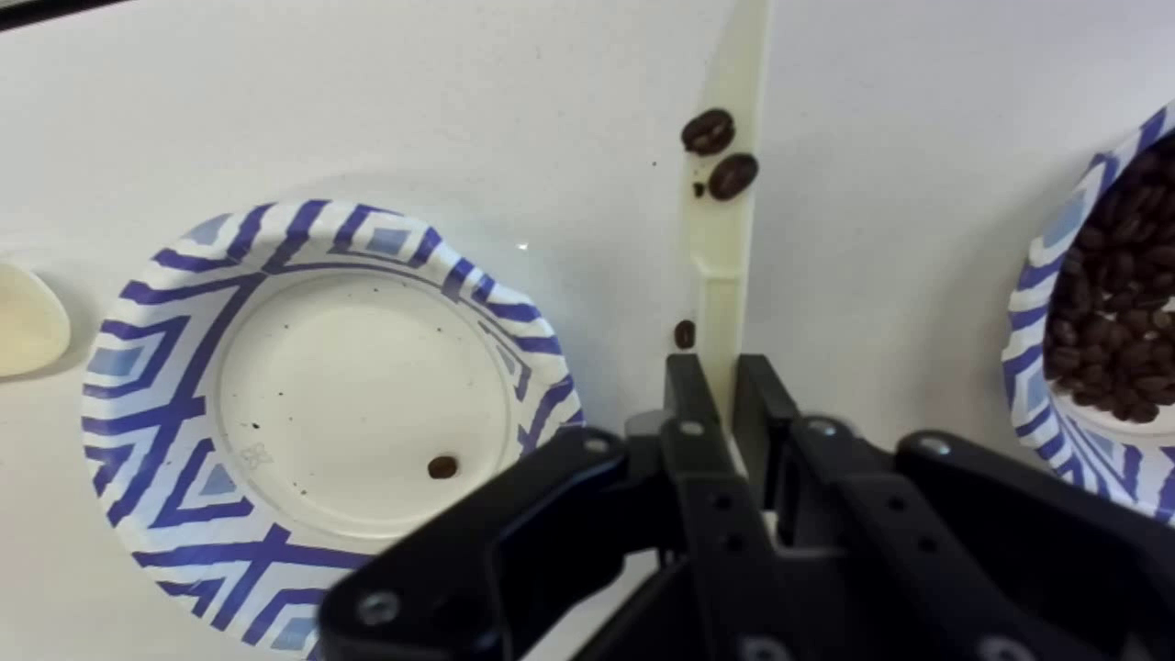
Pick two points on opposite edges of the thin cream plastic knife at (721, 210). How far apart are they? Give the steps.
Actual span ≈ 1.5 cm
Endpoints: (682, 206), (753, 215)
Span in the image = √((753 − 682)² + (215 − 206)²) = 72 px
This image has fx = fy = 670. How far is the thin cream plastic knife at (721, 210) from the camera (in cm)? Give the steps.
Depth = focal length × actual span ÷ span in the image = 670 × 1.5 ÷ 72 = 14.0 cm
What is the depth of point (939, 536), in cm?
9.1
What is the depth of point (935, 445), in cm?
11.9
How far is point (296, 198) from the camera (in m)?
0.216
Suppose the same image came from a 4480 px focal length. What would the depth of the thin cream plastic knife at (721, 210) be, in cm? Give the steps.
Depth = focal length × actual span ÷ span in the image = 4480 × 1.5 ÷ 72 = 93.3 cm
